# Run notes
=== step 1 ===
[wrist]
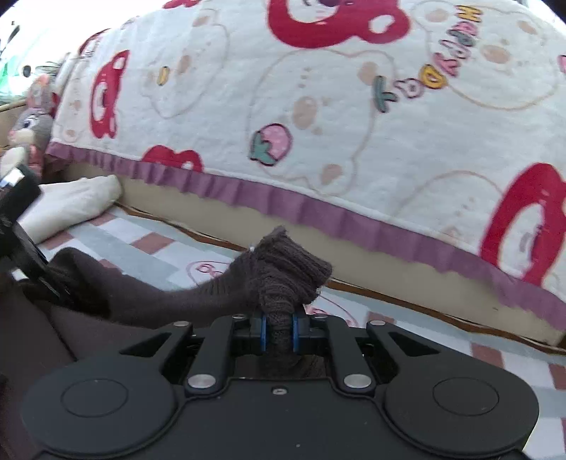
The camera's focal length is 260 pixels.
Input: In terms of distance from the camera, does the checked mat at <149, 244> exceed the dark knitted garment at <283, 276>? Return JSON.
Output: {"value": true}
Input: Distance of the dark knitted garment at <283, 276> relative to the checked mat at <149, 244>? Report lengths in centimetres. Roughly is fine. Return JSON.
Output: {"value_cm": 42}
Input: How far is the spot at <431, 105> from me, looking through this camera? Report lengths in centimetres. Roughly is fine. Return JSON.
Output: {"value_cm": 27}
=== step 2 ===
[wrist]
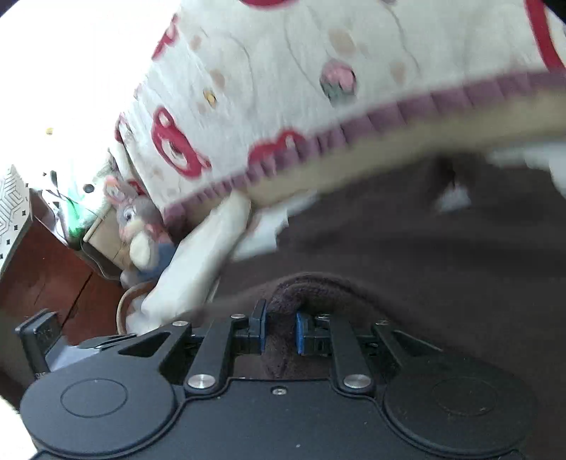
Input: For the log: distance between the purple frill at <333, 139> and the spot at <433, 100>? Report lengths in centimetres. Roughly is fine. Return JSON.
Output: {"value_cm": 21}
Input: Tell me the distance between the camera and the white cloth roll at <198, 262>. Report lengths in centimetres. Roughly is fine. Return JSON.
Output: {"value_cm": 67}
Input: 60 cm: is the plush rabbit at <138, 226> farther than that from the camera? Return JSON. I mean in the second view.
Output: {"value": true}
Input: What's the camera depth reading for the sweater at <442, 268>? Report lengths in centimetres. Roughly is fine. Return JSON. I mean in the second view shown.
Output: {"value_cm": 26}
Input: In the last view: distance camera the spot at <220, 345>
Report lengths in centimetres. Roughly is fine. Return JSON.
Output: {"value_cm": 7}
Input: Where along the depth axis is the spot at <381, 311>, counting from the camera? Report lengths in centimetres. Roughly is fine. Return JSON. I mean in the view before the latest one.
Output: {"value_cm": 37}
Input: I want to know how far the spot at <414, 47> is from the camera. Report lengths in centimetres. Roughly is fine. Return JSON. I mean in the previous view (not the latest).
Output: {"value_cm": 24}
